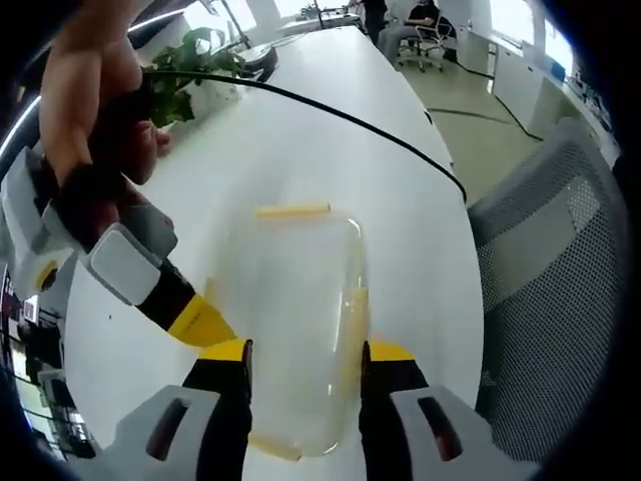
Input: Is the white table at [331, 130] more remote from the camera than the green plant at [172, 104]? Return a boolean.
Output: False
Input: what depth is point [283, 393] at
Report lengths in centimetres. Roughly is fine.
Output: 17cm.
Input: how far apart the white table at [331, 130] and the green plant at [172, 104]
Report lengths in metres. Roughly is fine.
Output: 0.44m.
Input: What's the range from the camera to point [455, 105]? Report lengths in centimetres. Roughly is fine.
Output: 140cm.
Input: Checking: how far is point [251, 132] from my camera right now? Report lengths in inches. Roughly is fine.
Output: 14in.
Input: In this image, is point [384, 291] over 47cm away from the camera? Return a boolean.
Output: False
